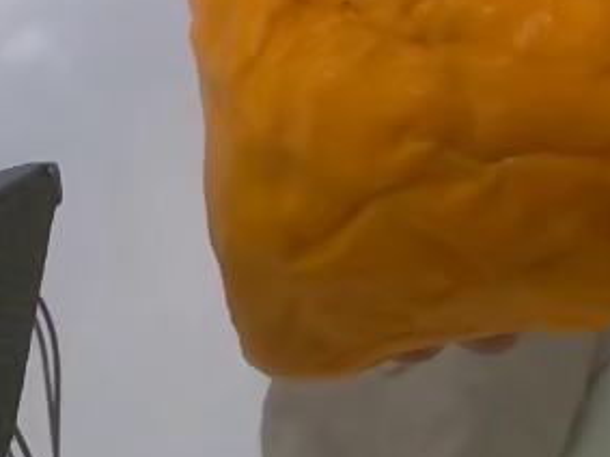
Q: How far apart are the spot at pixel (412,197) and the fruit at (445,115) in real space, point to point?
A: 0.4 inches.
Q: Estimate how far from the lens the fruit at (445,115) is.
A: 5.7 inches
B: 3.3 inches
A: B
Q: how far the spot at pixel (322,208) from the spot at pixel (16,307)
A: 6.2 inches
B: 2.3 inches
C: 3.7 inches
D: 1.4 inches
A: D
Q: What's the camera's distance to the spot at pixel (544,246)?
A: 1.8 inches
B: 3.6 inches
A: B
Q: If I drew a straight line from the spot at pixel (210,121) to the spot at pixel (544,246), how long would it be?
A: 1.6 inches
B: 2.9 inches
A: A
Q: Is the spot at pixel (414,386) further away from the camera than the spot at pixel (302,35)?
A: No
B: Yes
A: B
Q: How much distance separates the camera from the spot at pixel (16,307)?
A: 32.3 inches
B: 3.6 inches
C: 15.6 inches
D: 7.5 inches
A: B
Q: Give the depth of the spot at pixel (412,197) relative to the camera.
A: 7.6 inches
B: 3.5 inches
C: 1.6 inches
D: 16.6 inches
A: B
